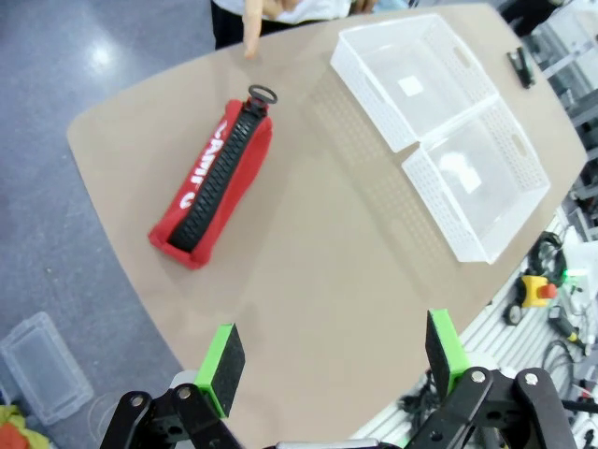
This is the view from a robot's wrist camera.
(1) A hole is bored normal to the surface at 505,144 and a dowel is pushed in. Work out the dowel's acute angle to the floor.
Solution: 8°.
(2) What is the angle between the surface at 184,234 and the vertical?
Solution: 49°.
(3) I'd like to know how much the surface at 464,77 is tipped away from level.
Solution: 83°.
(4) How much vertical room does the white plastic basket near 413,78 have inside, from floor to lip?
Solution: 72 millimeters.
